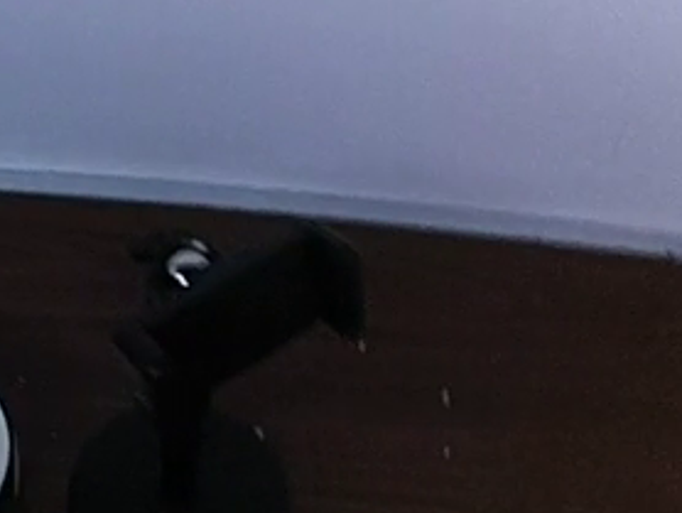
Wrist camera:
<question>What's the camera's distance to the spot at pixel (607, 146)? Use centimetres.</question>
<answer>Around 56.1 centimetres.</answer>
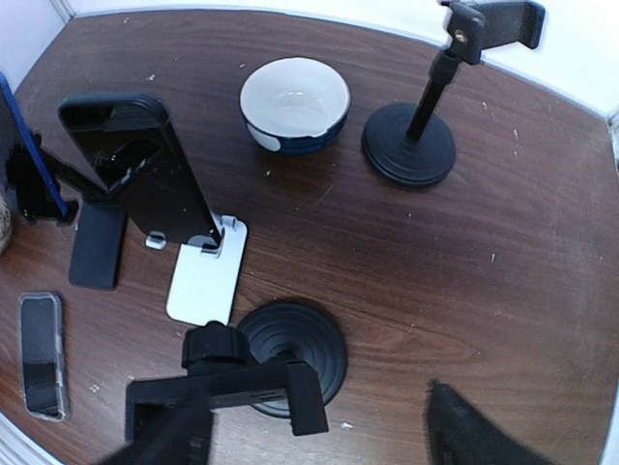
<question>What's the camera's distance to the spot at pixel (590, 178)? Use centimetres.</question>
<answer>Around 36.1 centimetres.</answer>
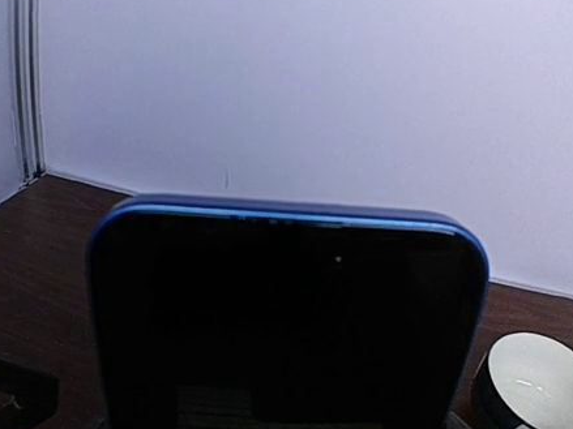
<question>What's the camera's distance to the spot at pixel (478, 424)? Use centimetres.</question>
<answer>Around 29.1 centimetres.</answer>
